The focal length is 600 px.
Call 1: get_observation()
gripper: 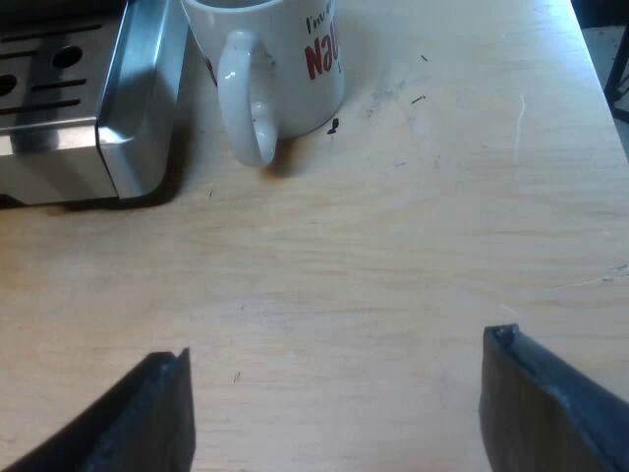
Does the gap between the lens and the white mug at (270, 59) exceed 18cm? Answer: yes
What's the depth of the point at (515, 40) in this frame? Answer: 39.4cm
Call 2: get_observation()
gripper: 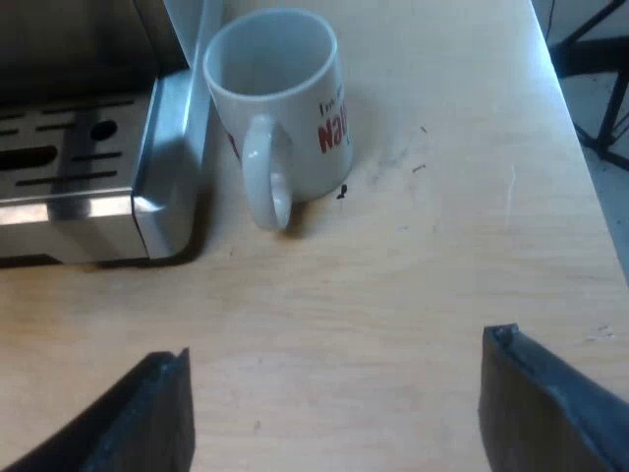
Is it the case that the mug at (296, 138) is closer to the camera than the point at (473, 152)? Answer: yes
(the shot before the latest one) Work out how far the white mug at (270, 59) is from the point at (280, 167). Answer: 6.9cm
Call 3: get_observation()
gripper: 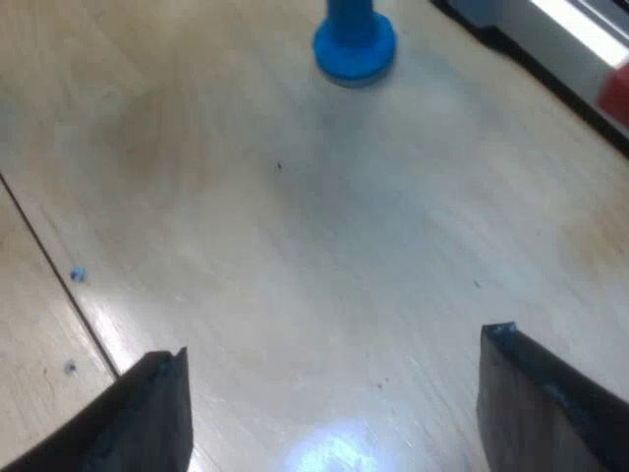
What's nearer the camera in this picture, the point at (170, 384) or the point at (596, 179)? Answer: the point at (170, 384)
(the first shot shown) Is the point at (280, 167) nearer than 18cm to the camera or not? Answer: no
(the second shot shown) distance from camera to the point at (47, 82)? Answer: 43.3cm
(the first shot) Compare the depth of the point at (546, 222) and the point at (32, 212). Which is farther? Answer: the point at (32, 212)
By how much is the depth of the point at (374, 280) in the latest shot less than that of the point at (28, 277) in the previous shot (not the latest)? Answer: 8.9cm
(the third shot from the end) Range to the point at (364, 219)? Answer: 33.8cm
